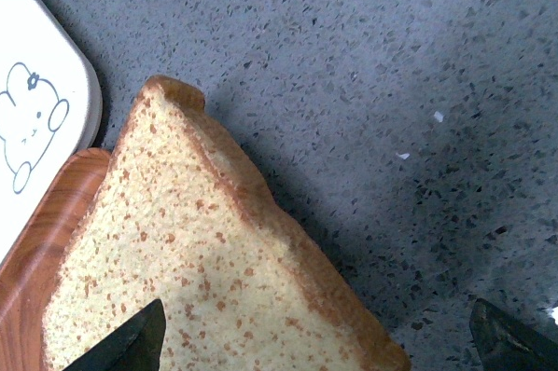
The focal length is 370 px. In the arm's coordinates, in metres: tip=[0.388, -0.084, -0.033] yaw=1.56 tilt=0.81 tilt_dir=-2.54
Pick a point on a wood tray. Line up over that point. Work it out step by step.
Wood tray: at (16, 295)
Spot straight below the gripper: (308, 308)
Gap right in the image ≈ -0.193 m
Gap up in the image ≈ -0.008 m, after correcting for the viewing angle (in raw pixels, the point is above the landing spot)
Image right, in the arm's axes = (cos(yaw), sin(yaw)) = (cos(1.56), sin(1.56)) = (0.011, 1.000)
Image up, in the arm's axes = (-sin(yaw), cos(yaw)) = (-1.000, 0.011)
Move = gap right × image right + gap up × image up = -0.193 × (0.011, 1.000) + (-0.008) × (-1.000, 0.011) = (0.006, -0.193) m
Goal = tip + move = (0.388, -0.084) + (0.006, -0.193) = (0.394, -0.277) m
Length of the move = √(0.006² + (-0.193)²) = 0.193 m
Lined up before the move (within 0.02 m)? 0.193 ≥ 0.02, so no
